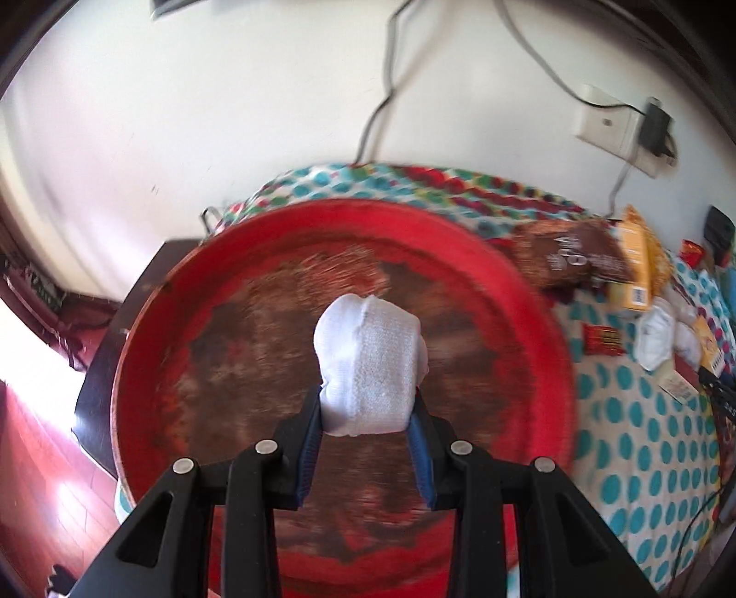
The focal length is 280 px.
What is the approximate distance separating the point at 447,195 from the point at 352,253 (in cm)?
16.1

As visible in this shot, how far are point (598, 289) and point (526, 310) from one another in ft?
0.483

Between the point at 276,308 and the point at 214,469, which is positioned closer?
the point at 214,469

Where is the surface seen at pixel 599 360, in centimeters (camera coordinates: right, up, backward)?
(20.9, -3.8, -18.3)

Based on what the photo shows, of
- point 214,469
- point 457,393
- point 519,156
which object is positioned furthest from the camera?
point 519,156

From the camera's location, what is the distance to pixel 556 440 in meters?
0.129

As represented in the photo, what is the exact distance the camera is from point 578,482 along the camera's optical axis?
120 mm

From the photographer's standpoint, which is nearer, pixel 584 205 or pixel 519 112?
pixel 519 112

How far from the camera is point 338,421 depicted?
0.334ft

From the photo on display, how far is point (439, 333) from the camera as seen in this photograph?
20.8 cm

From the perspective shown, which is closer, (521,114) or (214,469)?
(214,469)

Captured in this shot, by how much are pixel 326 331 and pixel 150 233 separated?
2.319 ft

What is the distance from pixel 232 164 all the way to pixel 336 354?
1.424 ft

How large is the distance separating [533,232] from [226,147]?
450 mm

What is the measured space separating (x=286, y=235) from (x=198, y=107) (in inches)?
12.14

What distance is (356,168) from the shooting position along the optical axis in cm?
33.1

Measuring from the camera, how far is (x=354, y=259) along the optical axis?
0.255 m

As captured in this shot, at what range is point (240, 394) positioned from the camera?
0.182m

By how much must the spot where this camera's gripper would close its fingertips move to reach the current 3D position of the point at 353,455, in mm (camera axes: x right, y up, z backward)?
(-6, -50, -28)

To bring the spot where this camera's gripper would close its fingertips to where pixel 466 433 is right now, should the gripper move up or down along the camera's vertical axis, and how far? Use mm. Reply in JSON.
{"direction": "down", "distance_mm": 40}

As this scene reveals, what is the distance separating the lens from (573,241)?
0.665ft

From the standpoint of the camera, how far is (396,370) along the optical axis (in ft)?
0.338

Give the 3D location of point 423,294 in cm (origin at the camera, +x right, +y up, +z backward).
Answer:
(5.0, 1.9, -23.0)

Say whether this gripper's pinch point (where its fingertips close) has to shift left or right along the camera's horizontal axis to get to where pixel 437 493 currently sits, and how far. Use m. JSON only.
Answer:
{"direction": "right", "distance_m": 0.019}

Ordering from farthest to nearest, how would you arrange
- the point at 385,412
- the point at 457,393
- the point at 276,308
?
1. the point at 276,308
2. the point at 457,393
3. the point at 385,412

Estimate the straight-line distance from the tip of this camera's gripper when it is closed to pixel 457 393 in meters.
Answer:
0.083

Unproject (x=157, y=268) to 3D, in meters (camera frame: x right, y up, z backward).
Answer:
(-0.446, 0.106, -0.486)
